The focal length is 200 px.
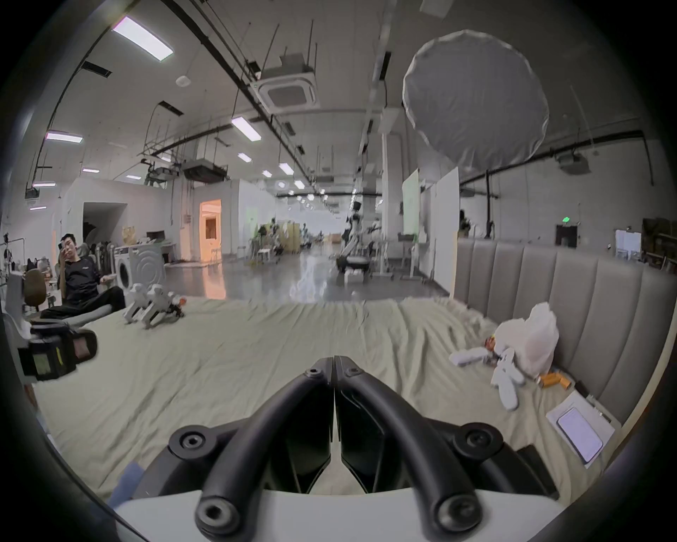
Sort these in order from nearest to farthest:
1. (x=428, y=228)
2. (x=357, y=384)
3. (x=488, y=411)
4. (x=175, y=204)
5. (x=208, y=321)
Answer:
(x=357, y=384), (x=488, y=411), (x=208, y=321), (x=428, y=228), (x=175, y=204)

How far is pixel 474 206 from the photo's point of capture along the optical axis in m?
7.271

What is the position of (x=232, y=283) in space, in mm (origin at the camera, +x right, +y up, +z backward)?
(-2130, -234, -3661)

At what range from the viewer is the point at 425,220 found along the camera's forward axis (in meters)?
3.669

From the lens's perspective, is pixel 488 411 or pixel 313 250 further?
pixel 313 250

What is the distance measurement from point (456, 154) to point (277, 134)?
5.093 m

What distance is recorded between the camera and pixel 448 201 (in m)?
2.555

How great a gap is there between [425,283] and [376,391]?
366.5 centimetres

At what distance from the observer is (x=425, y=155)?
5700 millimetres

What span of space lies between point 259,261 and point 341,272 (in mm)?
2814

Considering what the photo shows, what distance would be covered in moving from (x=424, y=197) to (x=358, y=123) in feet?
13.072

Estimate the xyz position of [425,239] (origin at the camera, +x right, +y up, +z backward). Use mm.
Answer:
(1609, 588, -3475)

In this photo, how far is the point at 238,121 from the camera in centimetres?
318.2

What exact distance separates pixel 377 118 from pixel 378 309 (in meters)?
6.679

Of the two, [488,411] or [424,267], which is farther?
[424,267]

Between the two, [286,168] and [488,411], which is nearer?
[488,411]

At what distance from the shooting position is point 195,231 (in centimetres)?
620.7

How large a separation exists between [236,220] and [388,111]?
19.069ft

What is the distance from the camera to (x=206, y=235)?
21.356 feet

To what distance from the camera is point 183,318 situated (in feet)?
2.442

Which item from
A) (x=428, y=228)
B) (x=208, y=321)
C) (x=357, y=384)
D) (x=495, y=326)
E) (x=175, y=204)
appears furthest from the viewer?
(x=175, y=204)

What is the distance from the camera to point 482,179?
666.5cm

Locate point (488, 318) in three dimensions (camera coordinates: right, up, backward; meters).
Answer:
(0.655, -0.207, -0.703)
